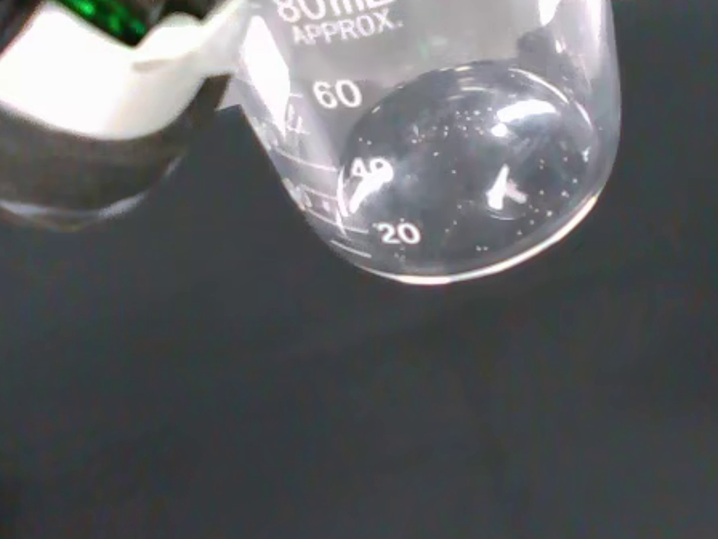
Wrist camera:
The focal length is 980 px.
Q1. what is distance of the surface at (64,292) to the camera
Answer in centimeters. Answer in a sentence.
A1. Relative to the camera, the surface at (64,292) sits at a depth of 69.1 cm.

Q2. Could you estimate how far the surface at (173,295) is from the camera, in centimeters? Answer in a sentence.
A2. The depth of the surface at (173,295) is 66.0 cm.

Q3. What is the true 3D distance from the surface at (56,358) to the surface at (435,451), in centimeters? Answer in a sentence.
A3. A straight line from the surface at (56,358) to the surface at (435,451) would be 26.9 cm long.

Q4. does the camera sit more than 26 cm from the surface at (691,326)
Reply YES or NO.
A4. YES

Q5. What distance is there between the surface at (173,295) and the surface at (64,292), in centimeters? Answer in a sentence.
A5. Taking depth into account, the surface at (173,295) and the surface at (64,292) are 8.6 cm apart.

